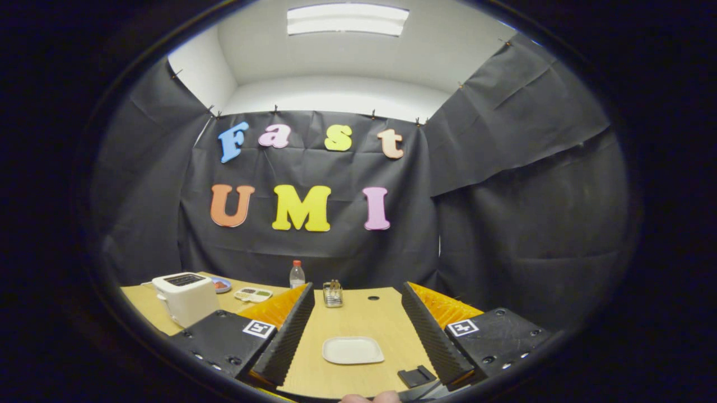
> camera to the red cap seen at x=297, y=263 distance pls
Report lengths in mm. Answer in a sentence.
The depth of the red cap seen at x=297, y=263 is 660 mm.
> Determine whether the small white divided tray seen at x=254, y=293 is positioned farther from the camera than the light wooden table seen at x=363, y=322. Reply YES or NO.
YES
> Is the spot at x=322, y=286 nearer the camera than the spot at x=362, y=79, or is it the reverse? Answer in a sentence.
Of the spot at x=322, y=286 and the spot at x=362, y=79, the one in front from the camera's view is the spot at x=322, y=286.
